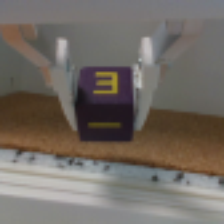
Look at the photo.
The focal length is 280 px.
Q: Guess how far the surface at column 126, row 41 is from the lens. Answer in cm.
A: 49.2
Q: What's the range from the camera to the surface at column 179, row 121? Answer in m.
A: 0.399
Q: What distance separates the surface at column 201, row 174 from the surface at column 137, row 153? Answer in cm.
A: 5.2
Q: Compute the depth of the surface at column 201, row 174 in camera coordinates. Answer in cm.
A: 21.4
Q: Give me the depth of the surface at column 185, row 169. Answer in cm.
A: 21.5
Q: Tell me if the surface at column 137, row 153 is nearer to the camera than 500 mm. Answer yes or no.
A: yes
